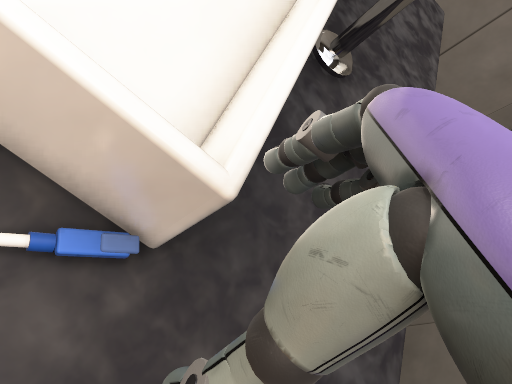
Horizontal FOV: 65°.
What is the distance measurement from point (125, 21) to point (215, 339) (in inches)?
10.62

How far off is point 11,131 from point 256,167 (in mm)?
211

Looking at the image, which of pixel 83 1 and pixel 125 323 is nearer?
pixel 125 323

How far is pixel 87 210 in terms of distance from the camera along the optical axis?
28.3cm

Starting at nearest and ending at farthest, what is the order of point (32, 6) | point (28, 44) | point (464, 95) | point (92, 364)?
point (28, 44) → point (92, 364) → point (32, 6) → point (464, 95)

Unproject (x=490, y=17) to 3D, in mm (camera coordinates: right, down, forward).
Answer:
(861, -641, 1488)

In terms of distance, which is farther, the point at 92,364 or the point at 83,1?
the point at 83,1

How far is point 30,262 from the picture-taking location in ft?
0.822

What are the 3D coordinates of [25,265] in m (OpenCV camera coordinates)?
(-0.141, 0.045, 0.248)

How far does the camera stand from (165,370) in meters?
0.275

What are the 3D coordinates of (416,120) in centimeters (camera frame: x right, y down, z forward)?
(3.8, -1.7, 9.6)

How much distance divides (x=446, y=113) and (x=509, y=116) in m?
1.966

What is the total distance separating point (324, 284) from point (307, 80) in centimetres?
44.6

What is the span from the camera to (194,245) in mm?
323

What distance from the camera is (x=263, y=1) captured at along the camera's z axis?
0.475 meters

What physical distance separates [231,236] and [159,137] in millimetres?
160

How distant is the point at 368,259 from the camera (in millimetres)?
80

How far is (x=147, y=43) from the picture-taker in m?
0.348

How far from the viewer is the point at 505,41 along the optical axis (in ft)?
5.015

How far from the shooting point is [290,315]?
0.300 ft

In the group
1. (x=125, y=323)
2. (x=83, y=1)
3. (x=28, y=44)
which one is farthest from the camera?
(x=83, y=1)

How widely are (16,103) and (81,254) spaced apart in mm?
97

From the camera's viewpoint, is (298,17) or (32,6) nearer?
(32,6)
